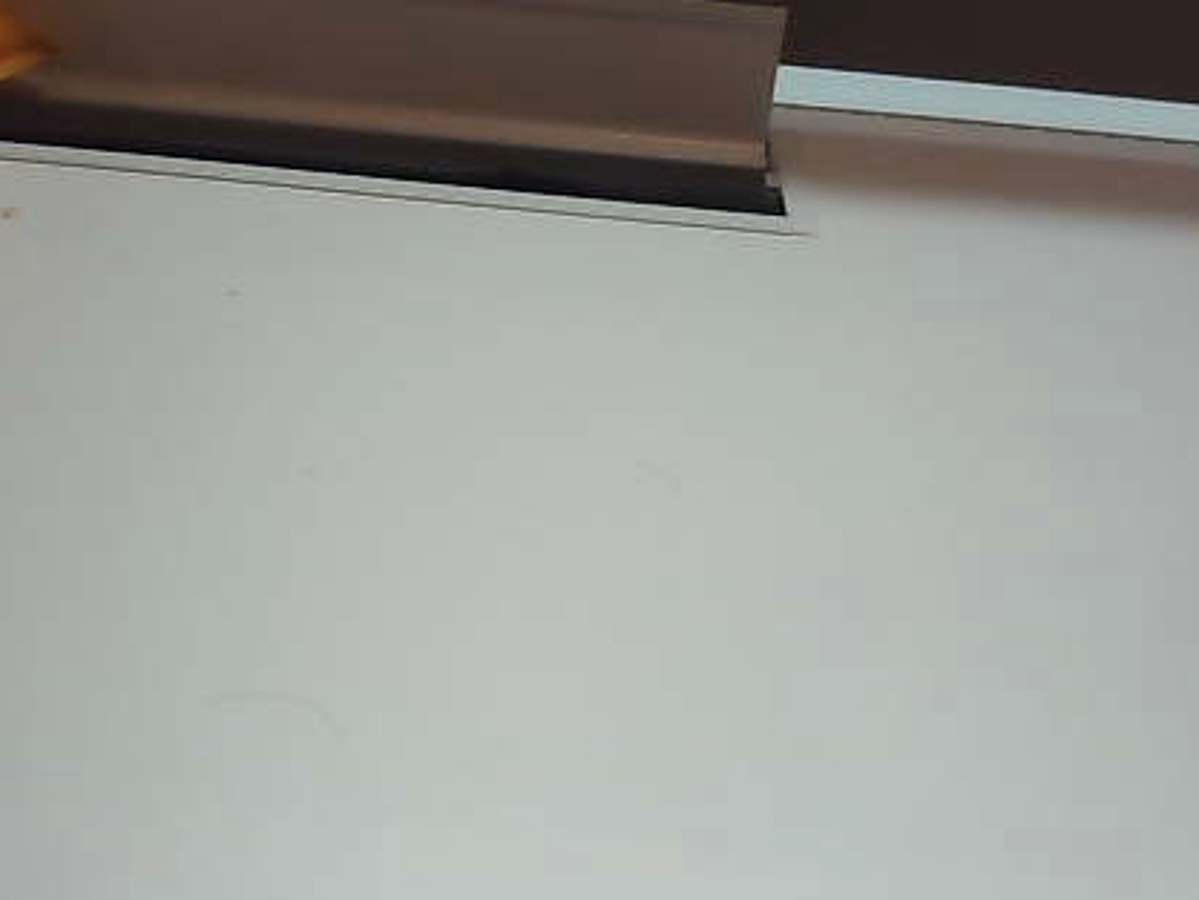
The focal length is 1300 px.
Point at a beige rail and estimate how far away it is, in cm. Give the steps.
Position in the image: (375, 50)
Edge pixels: (32, 17), (773, 89)
Apparent size = √((773 − 32)² + (89 − 17)²) = 744 px
Actual size ≈ 32.5 cm
Distance from the camera = focal length × actual size / apparent size = 1300 × 32.5 / 744 = 56.8 cm
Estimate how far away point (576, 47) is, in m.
0.573
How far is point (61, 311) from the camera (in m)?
0.419
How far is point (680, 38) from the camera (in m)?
0.570
